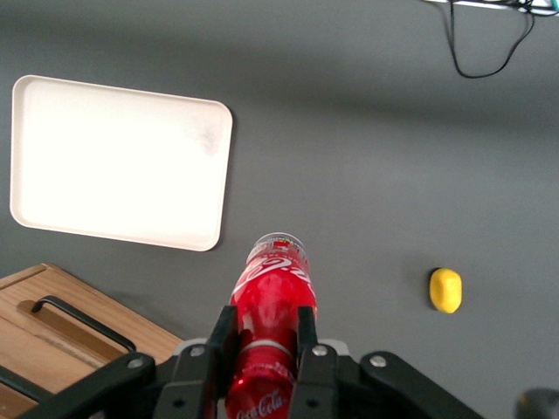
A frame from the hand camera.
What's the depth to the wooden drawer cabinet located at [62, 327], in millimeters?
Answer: 504 millimeters.
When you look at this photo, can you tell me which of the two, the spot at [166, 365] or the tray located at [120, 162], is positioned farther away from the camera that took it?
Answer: The tray located at [120, 162].
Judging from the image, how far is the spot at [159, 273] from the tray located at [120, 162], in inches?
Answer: 8.4 inches.
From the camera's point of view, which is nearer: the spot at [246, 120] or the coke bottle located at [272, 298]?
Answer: The coke bottle located at [272, 298].
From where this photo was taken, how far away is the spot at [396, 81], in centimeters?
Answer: 58.1 centimeters.
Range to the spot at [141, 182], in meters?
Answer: 0.603 meters.
